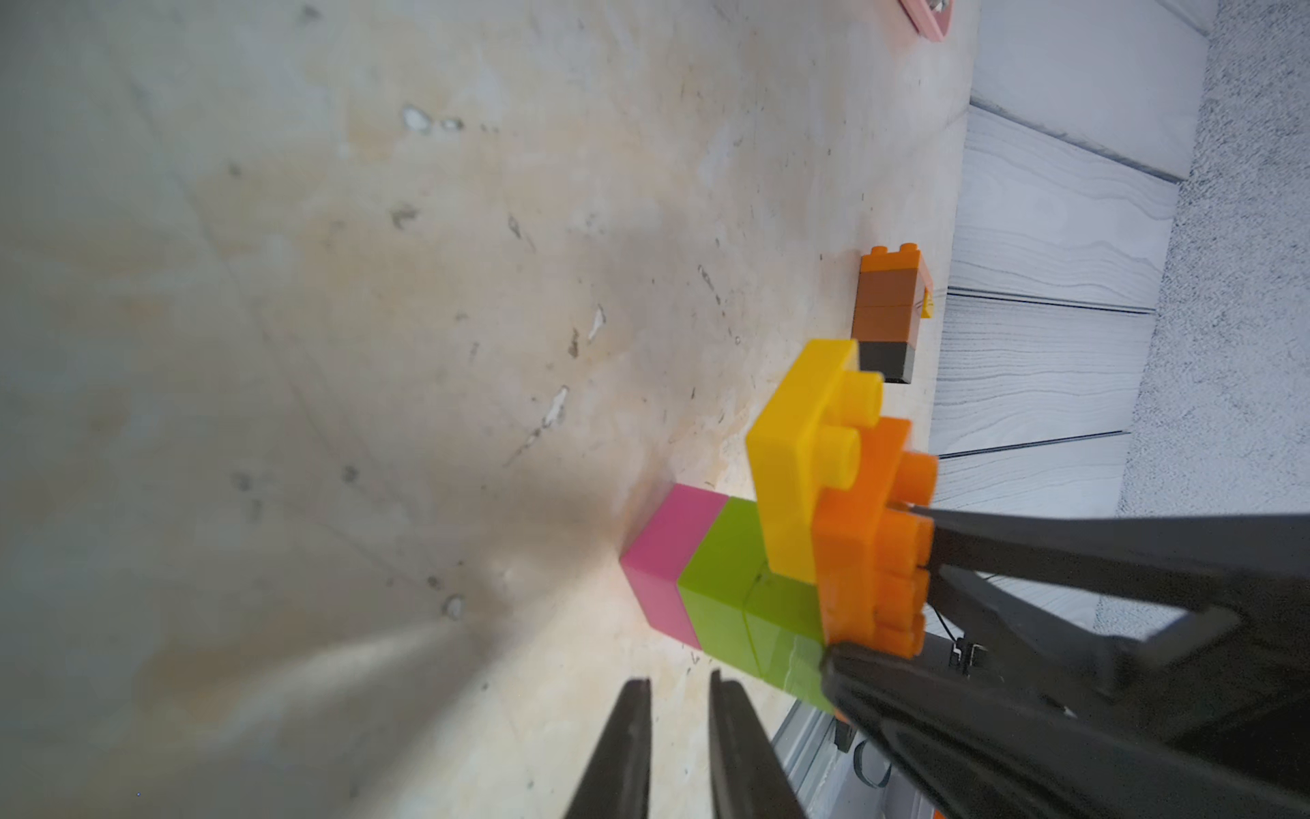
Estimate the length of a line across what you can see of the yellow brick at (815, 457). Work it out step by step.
Real size ≈ 2.1 cm
Opposite edges: (749, 431), (856, 473)
Apparent size = √((856 - 749)² + (473 - 431)²) = 115 px
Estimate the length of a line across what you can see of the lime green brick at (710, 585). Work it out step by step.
Real size ≈ 1.8 cm
Opposite edges: (678, 584), (752, 587)
Apparent size = √((752 - 678)² + (587 - 584)²) = 74 px
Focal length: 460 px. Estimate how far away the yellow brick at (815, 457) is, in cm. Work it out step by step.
Distance = focal length · real size / apparent size = 460 · 2.1 / 115 = 8.4 cm
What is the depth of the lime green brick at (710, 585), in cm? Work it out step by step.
Distance = focal length · real size / apparent size = 460 · 1.8 / 74 = 11.2 cm
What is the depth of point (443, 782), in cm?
9.0
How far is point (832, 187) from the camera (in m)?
0.22
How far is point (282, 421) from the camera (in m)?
0.06
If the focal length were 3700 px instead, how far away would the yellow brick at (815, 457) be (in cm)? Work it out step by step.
Distance = focal length · real size / apparent size = 3700 · 2.1 / 115 = 67.6 cm
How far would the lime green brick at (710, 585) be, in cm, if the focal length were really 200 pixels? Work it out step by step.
Distance = focal length · real size / apparent size = 200 · 1.8 / 74 = 4.9 cm
